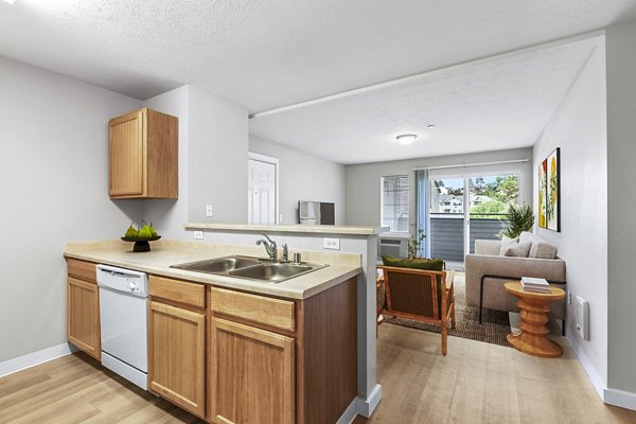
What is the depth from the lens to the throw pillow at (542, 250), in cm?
326.6
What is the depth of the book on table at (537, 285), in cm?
266.8
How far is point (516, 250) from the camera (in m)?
3.40
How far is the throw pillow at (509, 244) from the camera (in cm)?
442.2
